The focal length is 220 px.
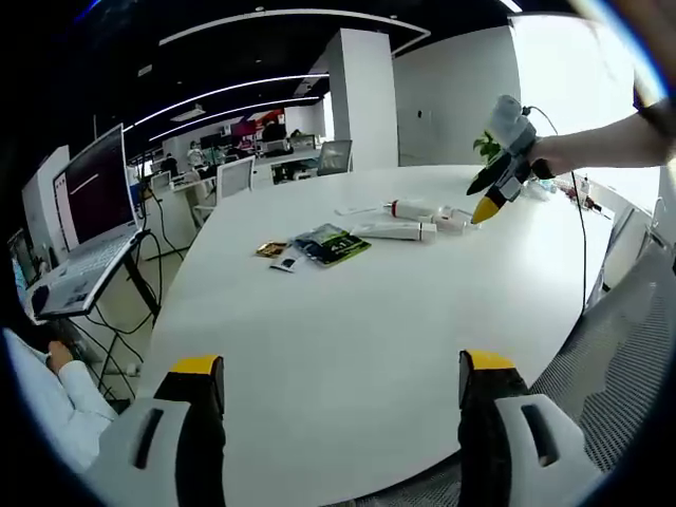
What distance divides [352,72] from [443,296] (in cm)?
309.1

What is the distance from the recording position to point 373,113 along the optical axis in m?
2.573

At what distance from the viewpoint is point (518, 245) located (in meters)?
0.398

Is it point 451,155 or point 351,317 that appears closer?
point 351,317

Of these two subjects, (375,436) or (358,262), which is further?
(358,262)

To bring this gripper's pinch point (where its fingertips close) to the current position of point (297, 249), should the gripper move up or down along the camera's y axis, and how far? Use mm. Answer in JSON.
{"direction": "up", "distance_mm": 58}

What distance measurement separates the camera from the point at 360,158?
2860mm

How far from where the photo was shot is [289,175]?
2.556 meters

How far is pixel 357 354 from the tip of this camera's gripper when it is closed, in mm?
135

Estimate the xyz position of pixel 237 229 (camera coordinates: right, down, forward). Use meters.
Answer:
(-0.309, -0.069, 0.601)

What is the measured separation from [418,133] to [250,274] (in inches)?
145.18

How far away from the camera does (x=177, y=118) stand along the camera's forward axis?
12.577ft

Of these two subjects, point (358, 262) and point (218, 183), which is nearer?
point (358, 262)

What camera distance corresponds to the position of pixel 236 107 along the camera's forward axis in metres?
4.621

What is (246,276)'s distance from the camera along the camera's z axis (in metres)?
0.396

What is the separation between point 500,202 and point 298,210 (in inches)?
21.97

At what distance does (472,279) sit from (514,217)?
410 mm

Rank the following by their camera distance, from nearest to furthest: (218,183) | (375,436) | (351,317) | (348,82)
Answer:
(375,436) → (351,317) → (218,183) → (348,82)

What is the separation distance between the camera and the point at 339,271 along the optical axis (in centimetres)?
38.4

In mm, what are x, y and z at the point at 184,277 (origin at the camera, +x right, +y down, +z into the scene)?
(-356, 54, 408)

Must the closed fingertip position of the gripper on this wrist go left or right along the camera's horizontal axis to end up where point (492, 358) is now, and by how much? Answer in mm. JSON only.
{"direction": "right", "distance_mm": 74}

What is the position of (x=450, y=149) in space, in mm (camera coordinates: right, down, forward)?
(1540, -1483, 2676)

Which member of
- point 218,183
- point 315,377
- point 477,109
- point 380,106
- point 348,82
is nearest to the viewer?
point 315,377

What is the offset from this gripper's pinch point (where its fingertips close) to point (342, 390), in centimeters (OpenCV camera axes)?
(0.3, 9.2, 7.6)

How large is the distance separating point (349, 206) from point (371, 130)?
256.1 cm

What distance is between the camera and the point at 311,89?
4.882 m

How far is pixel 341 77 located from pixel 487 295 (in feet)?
10.412
